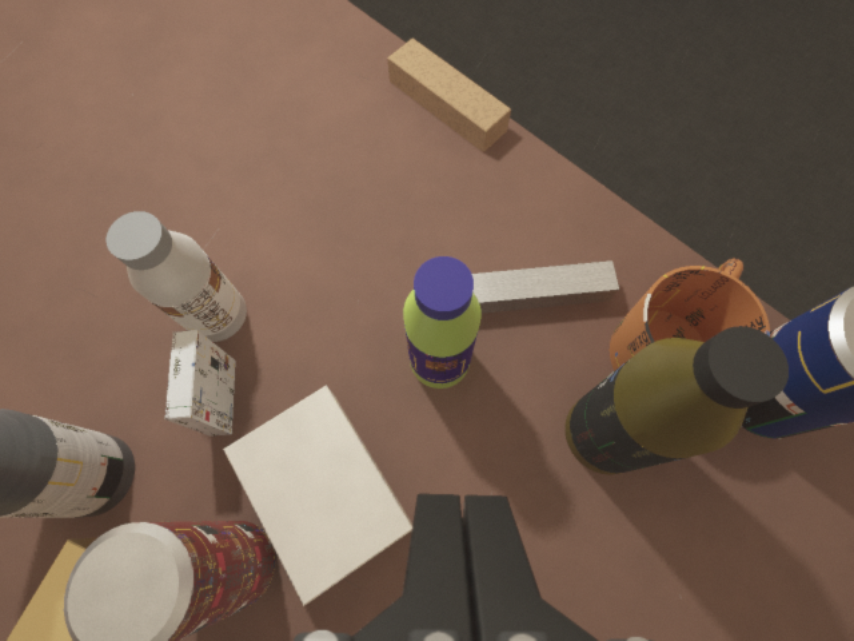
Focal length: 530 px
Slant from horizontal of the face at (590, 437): 90°
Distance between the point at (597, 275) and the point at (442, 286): 17.0 centimetres
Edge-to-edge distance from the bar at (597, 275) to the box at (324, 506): 9.1 centimetres
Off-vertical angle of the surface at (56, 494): 0°
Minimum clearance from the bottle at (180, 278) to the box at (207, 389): 1.6 centimetres
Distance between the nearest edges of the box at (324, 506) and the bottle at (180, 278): 8.2 centimetres
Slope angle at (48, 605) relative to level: 0°
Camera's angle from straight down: 20°
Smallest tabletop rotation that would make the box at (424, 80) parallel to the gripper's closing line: 42°
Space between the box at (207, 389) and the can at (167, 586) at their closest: 5.7 centimetres
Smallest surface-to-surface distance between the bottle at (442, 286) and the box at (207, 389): 12.7 centimetres
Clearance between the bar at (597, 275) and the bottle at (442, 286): 1.0 centimetres
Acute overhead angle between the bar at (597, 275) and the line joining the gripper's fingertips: 7°
